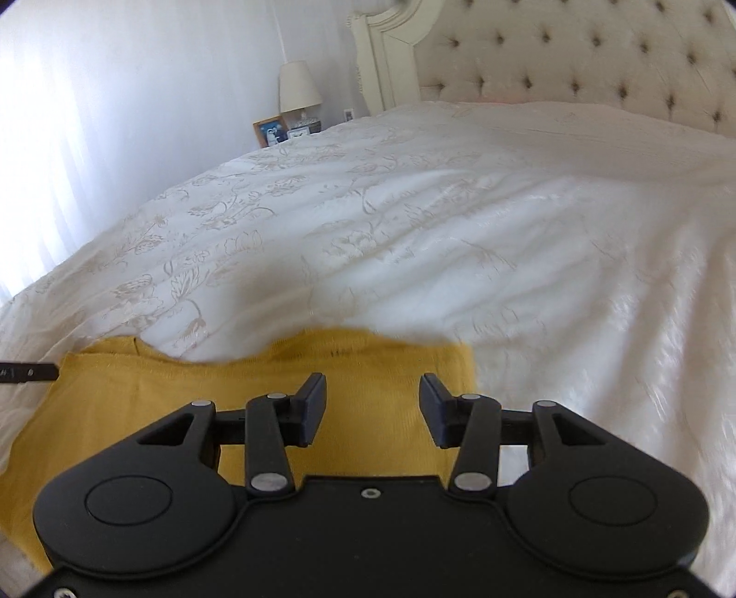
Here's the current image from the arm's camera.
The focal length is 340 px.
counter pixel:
not in view
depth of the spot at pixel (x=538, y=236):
12.1 inches
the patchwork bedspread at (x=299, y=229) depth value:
not in frame
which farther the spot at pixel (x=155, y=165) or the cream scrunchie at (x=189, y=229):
no cream scrunchie in view
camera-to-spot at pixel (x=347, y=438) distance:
7.1 inches
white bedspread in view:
yes
